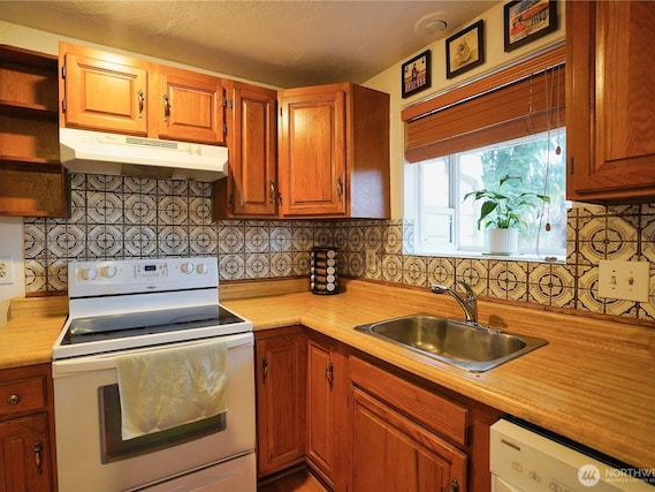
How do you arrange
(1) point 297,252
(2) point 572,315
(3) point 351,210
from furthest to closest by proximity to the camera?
1. (1) point 297,252
2. (3) point 351,210
3. (2) point 572,315

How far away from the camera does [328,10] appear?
1.49 metres

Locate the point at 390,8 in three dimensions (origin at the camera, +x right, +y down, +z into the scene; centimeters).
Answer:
(27, -103, 149)

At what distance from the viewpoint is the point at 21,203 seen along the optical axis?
5.11 feet

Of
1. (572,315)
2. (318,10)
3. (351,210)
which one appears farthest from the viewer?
(351,210)

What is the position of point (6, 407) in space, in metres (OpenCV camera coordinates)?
(-1.08, 0.54, 1.09)

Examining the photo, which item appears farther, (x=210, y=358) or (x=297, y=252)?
(x=297, y=252)

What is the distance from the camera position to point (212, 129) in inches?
68.9

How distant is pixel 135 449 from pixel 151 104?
150cm

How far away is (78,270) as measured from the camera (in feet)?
5.10

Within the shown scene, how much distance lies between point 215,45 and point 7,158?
1098 millimetres

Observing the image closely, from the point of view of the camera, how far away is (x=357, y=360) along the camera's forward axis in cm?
134

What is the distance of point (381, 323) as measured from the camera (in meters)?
1.52

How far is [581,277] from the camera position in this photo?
49.0 inches

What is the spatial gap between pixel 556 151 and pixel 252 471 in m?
1.86

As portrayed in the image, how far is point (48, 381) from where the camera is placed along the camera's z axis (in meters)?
1.15

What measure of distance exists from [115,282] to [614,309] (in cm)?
206

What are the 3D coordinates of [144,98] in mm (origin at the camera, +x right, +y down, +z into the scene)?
(-876, -703, 1584)

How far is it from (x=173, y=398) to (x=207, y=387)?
0.13 meters

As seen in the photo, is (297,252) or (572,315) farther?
(297,252)

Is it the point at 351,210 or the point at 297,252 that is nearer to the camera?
the point at 351,210

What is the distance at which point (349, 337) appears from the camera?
1.34 meters

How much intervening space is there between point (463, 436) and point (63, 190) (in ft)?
6.12
